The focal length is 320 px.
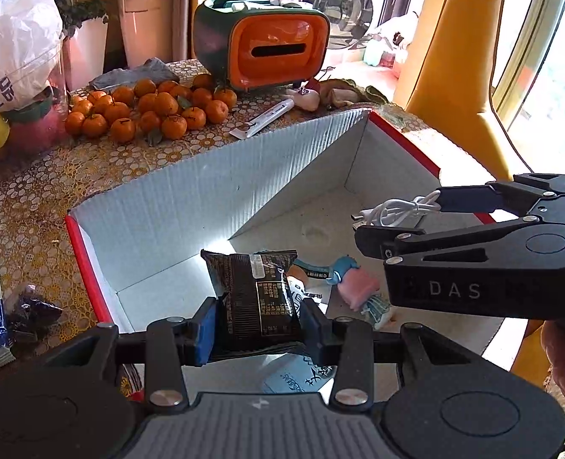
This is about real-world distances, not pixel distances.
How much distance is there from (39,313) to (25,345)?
41mm

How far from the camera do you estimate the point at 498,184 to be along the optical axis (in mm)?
166

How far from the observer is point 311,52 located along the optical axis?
464 mm

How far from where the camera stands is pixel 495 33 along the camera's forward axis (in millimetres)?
451

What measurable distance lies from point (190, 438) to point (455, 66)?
728 mm

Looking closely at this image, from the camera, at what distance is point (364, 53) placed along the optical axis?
2.096 metres

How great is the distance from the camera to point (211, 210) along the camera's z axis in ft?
0.825

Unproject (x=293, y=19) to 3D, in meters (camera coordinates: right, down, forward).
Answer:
(0.023, -0.316, 0.400)

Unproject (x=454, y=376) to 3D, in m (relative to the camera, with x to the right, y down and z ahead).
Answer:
(0.042, 0.035, 0.062)

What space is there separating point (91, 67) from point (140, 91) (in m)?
1.195

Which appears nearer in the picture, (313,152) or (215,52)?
(313,152)

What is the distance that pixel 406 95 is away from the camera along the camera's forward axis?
2.590ft

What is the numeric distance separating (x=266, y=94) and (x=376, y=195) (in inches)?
10.78

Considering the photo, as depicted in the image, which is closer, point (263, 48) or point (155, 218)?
point (155, 218)

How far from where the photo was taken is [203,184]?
22.6 centimetres

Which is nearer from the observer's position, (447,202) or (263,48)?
(447,202)

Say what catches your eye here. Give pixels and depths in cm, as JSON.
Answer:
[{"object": "black snack packet", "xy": [258, 298], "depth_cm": 14.0}, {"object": "white tube", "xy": [262, 119], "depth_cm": 41.7}, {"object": "orange tissue holder", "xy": [275, 53], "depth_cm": 43.1}, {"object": "cardboard box", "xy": [195, 201], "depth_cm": 23.3}, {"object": "dark wrapper", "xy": [32, 315], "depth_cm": 18.8}, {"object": "tabletop", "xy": [30, 210], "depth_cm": 28.1}]

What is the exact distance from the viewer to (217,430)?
5.0cm
